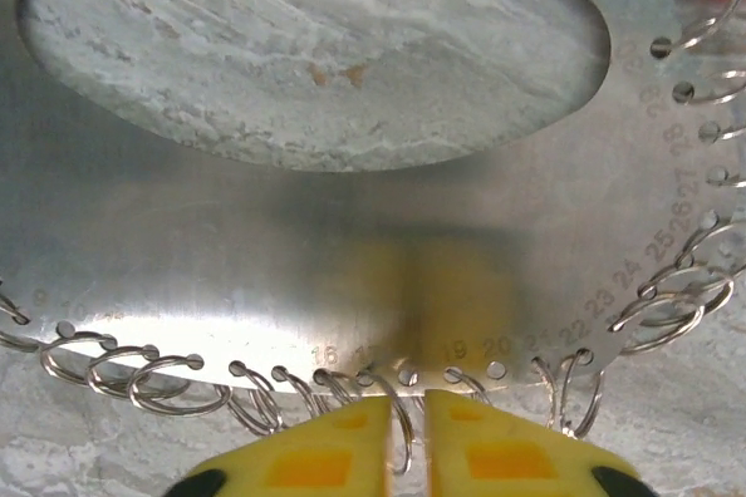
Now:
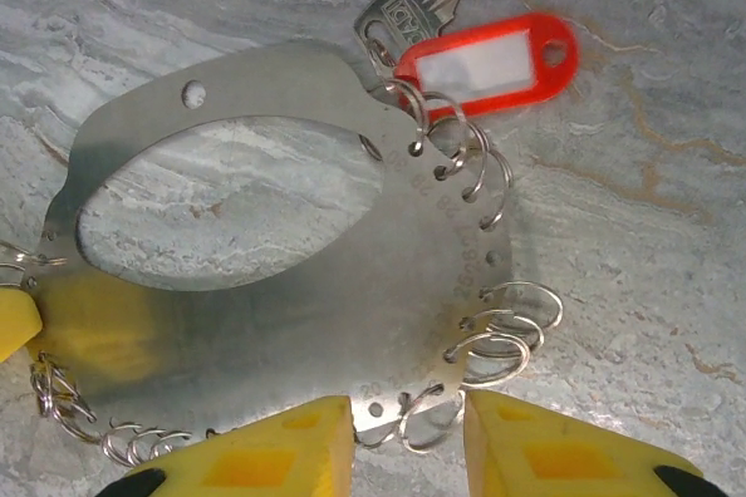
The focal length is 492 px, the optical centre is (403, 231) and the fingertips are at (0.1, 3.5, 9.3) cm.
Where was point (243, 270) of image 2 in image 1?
[384, 169]
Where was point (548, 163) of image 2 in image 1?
out of view
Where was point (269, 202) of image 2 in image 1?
[449, 75]
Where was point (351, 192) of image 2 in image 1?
[581, 77]
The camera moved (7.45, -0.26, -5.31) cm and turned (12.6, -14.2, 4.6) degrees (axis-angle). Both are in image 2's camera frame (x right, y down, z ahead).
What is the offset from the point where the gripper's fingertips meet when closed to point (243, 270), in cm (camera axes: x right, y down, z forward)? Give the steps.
Match in image 1: (384, 169)
Lens distortion: small
Corrected for the turn = (384, 169) rotated by (-12.6, 14.2, -4.6) degrees = (507, 275)
Shift in x = 507 − 243 = 264 px
Pixels from centre = 507 − 403 = 104 px
Depth = (focal length × move right − pixels from centre × move ahead) ÷ shift = (492 × 7.45 − 104 × (-5.31)) ÷ 264 = (3665.4 − (-552.24)) ÷ 264 = 4217.64 ÷ 264 = 16.0 cm
Right of the camera = (x − centre x) × depth ÷ focal length = (243 − 403) × 16.0 ÷ 492 = -5.2 cm
Down from the camera = (y − centre y) × depth ÷ focal length = (270 − 231) × 16.0 ÷ 492 = 1.3 cm
Offset = (right, down, depth) − fingertips = (-5.2, 1.3, 16.0) − (0.1, 3.5, 9.3) = (-5.3, -2.2, 6.7) cm
If I closed now, would that point be between the fingertips? no
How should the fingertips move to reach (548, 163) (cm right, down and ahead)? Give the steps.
Match in image 1: out of view, so can't triangulate
Estimated depth ≈ 13.3 cm
Right of the camera = (x − centre x) × depth ÷ focal length = (548 − 403) × 13.3 ÷ 492 = 3.9 cm
Down from the camera = (y − centre y) × depth ÷ focal length = (163 − 231) × 13.3 ÷ 492 = -1.8 cm
Offset = (right, down, depth) − fingertips = (3.9, -1.8, 13.3) − (0.1, 3.5, 9.3) = (3.8, -5.3, 4.0) cm
If I closed now, would that point be between the fingertips? no
